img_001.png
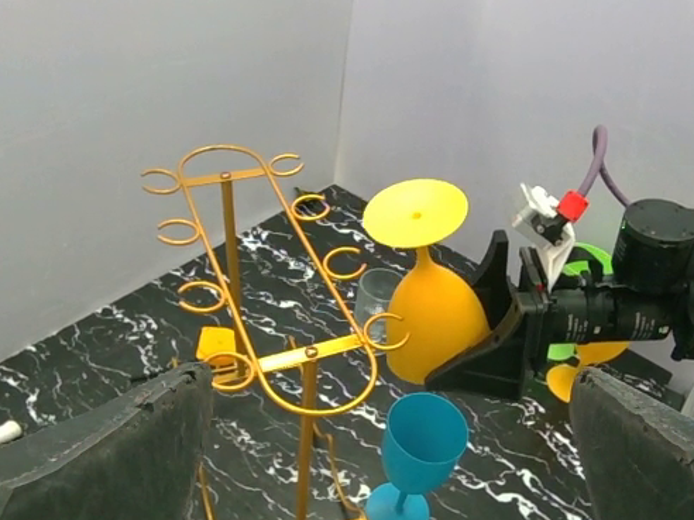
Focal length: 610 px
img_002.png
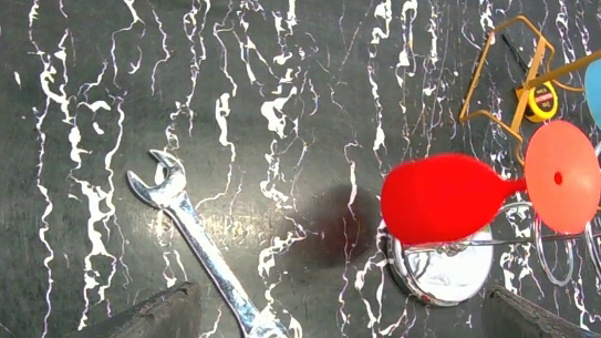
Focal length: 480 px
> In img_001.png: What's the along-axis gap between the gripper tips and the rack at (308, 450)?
148 mm along the approach axis.
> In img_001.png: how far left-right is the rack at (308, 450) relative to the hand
Roughly 71 mm to the left for the rack at (308, 450).
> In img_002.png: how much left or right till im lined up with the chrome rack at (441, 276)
Probably 111 mm to the right.
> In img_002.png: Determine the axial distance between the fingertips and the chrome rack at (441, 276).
236 mm or so.
